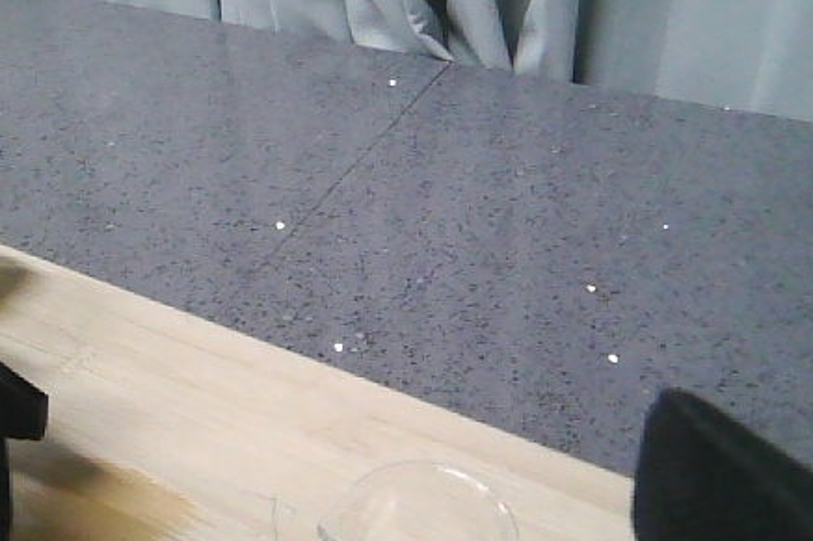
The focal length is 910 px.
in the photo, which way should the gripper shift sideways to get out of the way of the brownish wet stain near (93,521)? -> Right
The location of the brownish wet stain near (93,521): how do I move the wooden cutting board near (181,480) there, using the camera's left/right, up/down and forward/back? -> 28 millimeters left, 10 millimeters down and 13 millimeters back
